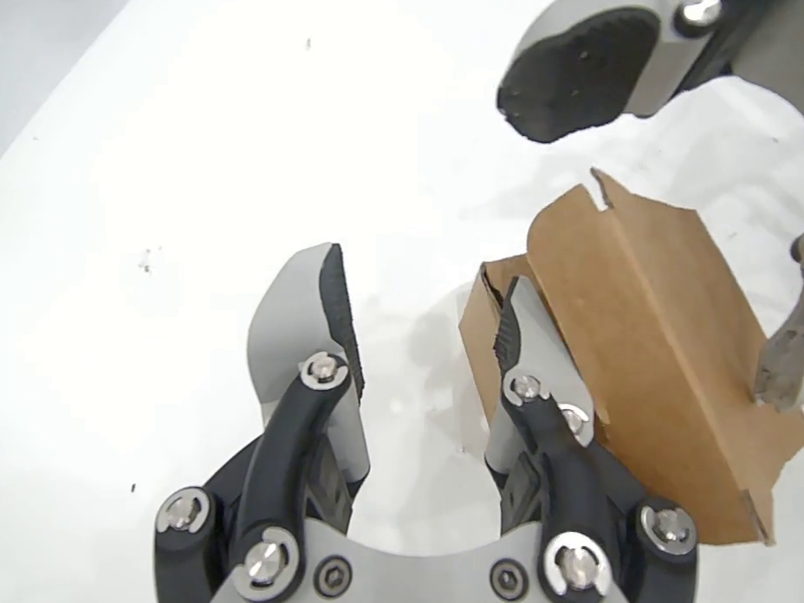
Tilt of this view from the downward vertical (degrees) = 17
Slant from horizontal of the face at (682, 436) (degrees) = 48
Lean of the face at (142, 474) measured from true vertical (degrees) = 90
